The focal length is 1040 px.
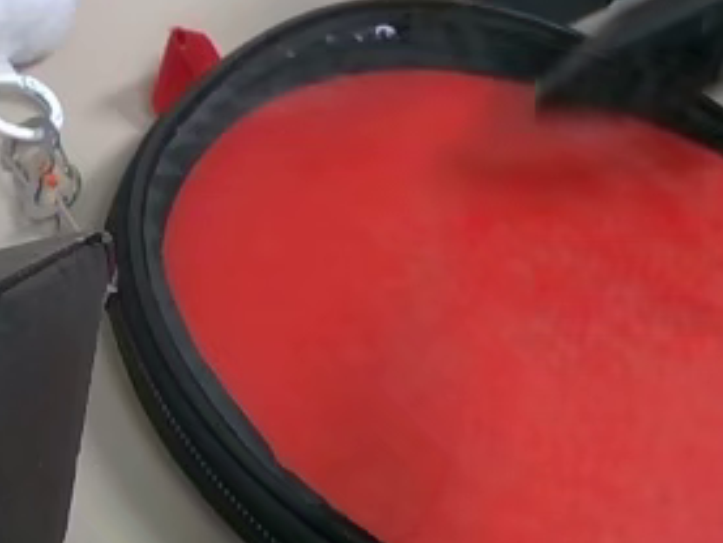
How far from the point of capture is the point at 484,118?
10.20 inches

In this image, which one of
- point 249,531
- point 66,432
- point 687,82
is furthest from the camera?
point 687,82

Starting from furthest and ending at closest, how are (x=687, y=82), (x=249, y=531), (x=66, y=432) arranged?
1. (x=687, y=82)
2. (x=249, y=531)
3. (x=66, y=432)

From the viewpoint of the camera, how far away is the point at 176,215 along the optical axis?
0.219m

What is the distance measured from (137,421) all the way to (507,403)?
71 mm

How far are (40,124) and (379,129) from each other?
0.079 meters

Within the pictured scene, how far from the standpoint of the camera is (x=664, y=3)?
0.777 ft

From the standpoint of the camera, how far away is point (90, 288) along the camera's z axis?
3.94 inches

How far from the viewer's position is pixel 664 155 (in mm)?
262

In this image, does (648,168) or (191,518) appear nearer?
(191,518)

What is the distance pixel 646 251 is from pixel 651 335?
2.4cm

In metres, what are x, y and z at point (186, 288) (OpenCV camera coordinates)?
(-0.034, 0.003, 0.207)

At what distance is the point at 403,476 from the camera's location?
192mm

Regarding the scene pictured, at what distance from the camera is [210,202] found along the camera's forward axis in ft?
0.732

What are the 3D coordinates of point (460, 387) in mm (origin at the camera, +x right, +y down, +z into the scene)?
(20, 23, 207)

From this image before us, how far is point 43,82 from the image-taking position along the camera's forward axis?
0.250 m

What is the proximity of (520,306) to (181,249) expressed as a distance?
0.073 meters

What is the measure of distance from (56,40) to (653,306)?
6.05 inches

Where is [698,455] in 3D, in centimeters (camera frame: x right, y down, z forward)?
(6.6, 3.6, 20.6)

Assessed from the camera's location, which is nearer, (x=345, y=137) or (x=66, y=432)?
(x=66, y=432)

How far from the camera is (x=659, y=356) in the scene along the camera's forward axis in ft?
0.725

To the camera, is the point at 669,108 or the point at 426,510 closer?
the point at 426,510

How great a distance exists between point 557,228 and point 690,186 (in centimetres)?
4.1
